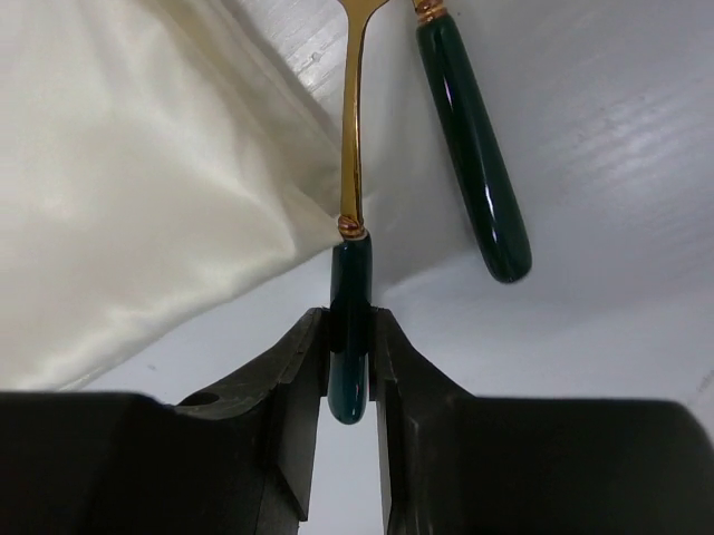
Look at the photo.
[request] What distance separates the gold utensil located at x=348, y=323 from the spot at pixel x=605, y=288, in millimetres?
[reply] 88 mm
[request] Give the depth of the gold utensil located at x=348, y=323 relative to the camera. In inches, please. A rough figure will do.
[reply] 6 in
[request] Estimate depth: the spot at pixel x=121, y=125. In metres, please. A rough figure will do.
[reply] 0.13 m
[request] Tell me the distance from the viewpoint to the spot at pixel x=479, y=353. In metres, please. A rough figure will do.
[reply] 0.17 m
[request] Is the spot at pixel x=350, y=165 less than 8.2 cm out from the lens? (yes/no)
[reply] no
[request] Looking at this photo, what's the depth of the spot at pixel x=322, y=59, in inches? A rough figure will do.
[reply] 5 in
